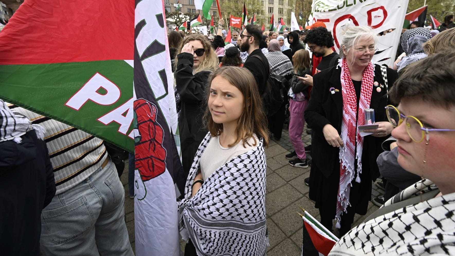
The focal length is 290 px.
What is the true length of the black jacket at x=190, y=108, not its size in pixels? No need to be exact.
82 centimetres.

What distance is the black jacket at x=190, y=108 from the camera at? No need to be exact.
198 centimetres.

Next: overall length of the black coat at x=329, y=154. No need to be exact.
98 centimetres.

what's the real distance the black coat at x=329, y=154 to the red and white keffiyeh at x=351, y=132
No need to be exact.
19 centimetres.

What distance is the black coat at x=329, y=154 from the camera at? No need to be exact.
180 centimetres.

